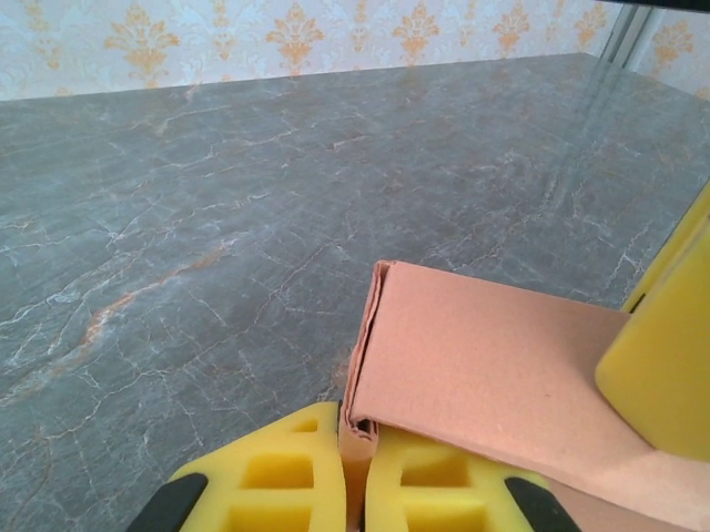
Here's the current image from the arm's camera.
the box at (499, 367) camera distance	7.6 centimetres.
the point at (530, 285) camera distance	24.1 centimetres.
the point at (254, 457) camera distance	7.0 centimetres.
the point at (61, 421) camera distance	16.2 centimetres.
the point at (667, 224) camera distance	30.1 centimetres.
the point at (205, 458) camera distance	6.9 centimetres.
point-to-point distance the point at (667, 224)–the point at (254, 457)	33.6 centimetres.
sensor-to-point at (666, 303) distance	5.7 centimetres.
